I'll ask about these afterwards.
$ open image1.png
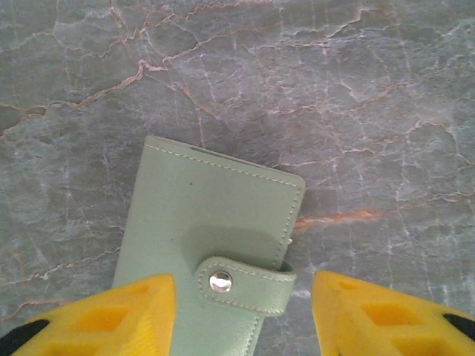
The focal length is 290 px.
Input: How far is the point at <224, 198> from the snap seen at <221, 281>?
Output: 3.6 centimetres
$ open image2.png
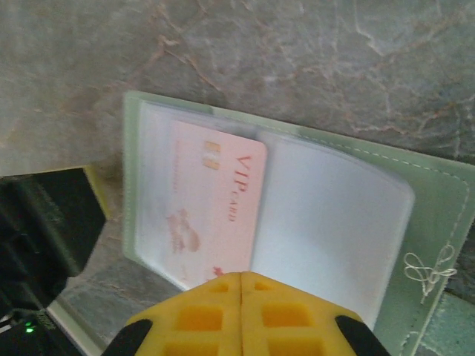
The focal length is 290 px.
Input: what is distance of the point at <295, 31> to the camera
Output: 10.7 centimetres
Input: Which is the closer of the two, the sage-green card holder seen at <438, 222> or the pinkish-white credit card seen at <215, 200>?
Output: the sage-green card holder
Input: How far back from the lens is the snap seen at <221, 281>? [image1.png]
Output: 12.7 centimetres
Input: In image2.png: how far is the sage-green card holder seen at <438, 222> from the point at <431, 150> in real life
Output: 2.3 centimetres
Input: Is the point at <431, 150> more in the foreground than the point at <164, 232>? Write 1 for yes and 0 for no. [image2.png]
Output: 1
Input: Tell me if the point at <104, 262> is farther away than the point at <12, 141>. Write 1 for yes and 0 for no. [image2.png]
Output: 0
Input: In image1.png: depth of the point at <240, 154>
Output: 14.3 centimetres
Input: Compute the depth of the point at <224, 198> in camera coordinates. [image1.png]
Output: 13.0 centimetres
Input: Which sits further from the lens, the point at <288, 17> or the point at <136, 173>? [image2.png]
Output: the point at <136, 173>
